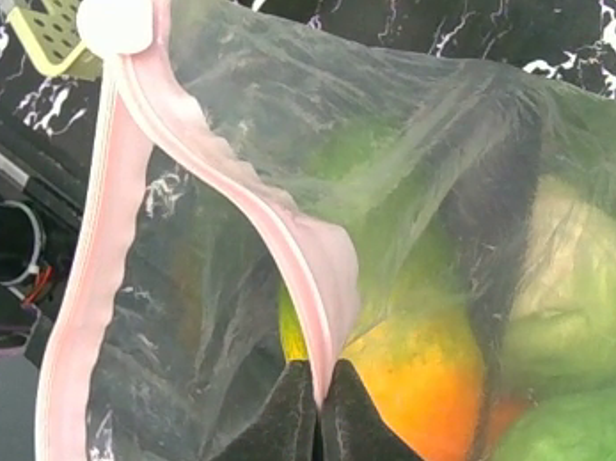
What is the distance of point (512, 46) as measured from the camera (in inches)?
17.47

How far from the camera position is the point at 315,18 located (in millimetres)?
507

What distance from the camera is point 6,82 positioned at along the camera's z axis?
0.641 m

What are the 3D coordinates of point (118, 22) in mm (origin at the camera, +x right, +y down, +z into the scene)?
(-37, -41, 154)

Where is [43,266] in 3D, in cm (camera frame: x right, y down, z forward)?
(-20.6, 2.9, 60.4)

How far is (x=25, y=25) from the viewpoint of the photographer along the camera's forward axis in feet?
1.680

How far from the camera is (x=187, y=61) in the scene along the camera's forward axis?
0.162 m

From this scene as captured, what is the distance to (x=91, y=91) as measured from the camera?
1.953ft

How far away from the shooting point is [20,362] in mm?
620

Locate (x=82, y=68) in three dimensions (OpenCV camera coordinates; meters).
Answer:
(-0.145, -0.104, 0.506)

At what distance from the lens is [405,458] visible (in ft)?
0.308

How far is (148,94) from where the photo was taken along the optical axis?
152mm
